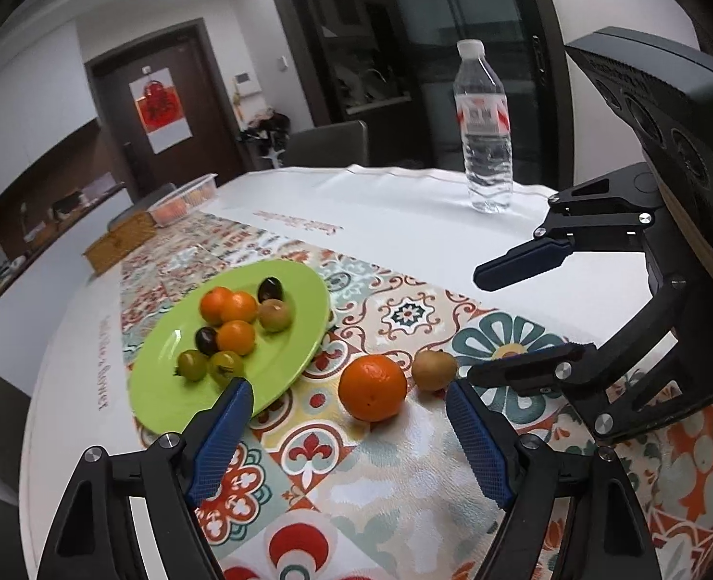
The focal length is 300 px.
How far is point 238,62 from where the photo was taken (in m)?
1.685

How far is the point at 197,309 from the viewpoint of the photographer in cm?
30.4

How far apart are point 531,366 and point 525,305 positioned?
0.132 m

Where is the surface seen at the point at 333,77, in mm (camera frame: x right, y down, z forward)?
(-144, -1440, 1619)

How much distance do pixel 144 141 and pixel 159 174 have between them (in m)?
0.314

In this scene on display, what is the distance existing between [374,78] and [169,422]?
3.258 meters

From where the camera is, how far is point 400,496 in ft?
0.421

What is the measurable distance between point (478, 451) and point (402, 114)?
268.7 cm

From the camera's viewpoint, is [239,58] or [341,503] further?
[239,58]

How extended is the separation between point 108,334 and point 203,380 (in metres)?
0.302

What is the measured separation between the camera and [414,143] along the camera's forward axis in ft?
7.935

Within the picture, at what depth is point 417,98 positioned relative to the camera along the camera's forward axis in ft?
4.076

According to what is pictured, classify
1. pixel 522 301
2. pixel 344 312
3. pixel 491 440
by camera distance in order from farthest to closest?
pixel 344 312, pixel 522 301, pixel 491 440

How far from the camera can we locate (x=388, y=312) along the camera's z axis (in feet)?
0.811

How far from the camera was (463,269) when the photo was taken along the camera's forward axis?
10.63 inches

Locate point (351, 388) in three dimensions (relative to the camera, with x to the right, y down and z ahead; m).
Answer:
(-0.002, 0.054, 0.156)

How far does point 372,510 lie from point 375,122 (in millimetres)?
2427

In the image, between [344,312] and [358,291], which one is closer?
[344,312]

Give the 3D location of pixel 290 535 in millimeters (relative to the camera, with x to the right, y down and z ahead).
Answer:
(-35, 134, 118)

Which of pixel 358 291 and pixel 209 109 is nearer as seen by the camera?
pixel 358 291

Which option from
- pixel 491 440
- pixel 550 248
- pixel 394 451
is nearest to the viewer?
pixel 491 440

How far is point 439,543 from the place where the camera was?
10.2cm

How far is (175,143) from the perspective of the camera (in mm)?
1766
